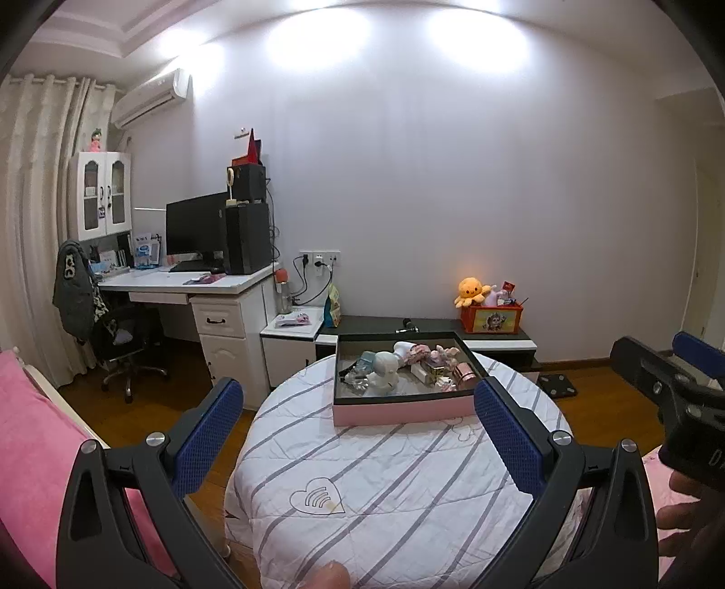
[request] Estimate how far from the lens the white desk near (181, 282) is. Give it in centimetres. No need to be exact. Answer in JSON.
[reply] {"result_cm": 127}
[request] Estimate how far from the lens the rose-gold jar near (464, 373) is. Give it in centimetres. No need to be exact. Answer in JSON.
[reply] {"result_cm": 49}
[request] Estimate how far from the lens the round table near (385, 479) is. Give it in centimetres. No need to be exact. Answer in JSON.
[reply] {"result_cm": 32}
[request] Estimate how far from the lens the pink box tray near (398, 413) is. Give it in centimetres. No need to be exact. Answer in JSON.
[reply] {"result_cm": 42}
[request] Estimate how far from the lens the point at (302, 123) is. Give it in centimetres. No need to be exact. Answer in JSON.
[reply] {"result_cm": 142}
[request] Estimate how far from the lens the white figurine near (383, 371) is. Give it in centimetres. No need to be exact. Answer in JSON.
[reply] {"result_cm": 44}
